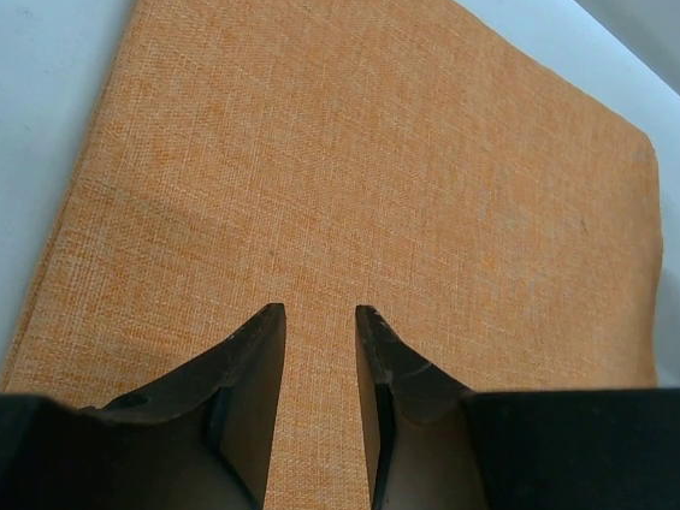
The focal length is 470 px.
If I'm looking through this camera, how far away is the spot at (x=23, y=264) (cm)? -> It's about 18.6 centimeters away.
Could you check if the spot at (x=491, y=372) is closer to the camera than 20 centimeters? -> No.
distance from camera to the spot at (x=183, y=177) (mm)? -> The depth is 216 millimeters.
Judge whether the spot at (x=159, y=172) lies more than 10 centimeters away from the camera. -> Yes.
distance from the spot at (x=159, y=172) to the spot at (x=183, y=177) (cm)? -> Roughly 1.1 centimeters in a straight line.
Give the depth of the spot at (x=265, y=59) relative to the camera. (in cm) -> Roughly 25.5 centimeters.
